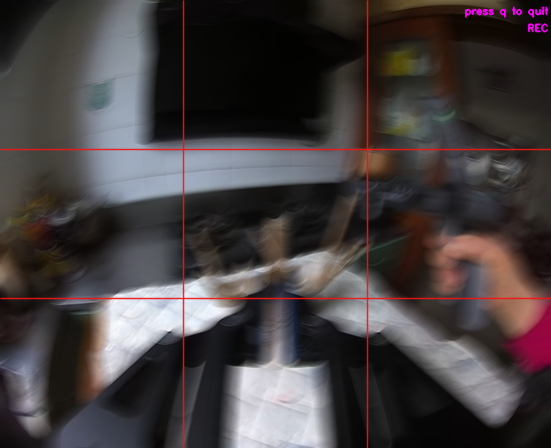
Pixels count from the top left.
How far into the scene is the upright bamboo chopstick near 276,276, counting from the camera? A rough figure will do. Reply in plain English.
From the viewpoint of this photo, the upright bamboo chopstick near 276,276 is 12 centimetres away.
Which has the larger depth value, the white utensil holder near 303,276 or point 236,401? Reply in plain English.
Of the pair the white utensil holder near 303,276 and point 236,401, the one farther out is the white utensil holder near 303,276.
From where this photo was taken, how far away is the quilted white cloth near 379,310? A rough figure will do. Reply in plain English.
The distance from the camera to the quilted white cloth near 379,310 is 46 centimetres.
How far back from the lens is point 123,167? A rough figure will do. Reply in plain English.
The camera's distance to point 123,167 comes out to 77 centimetres.
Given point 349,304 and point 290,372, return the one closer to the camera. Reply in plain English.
In this photo, of point 349,304 and point 290,372, the one closer to the camera is point 290,372.
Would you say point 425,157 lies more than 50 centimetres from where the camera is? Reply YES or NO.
YES
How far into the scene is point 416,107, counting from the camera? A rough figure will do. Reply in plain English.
From where the picture was taken, point 416,107 is about 88 centimetres away.
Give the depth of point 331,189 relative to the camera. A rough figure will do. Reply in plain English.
Looking through the camera, point 331,189 is about 133 centimetres away.
